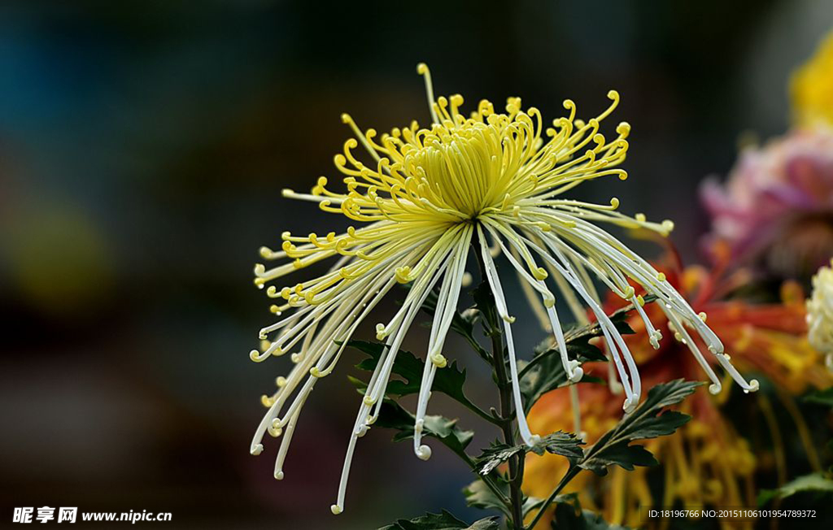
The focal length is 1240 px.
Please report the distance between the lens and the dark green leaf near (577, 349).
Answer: Approx. 39.5 cm.
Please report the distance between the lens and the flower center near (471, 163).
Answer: Approx. 40.6 cm.
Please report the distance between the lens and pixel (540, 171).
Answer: Approx. 42.4 cm.
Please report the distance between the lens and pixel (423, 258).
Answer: Approx. 40.3 cm.
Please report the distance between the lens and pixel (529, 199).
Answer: Approx. 41.9 cm.
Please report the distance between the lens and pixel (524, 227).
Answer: Approx. 40.8 cm.
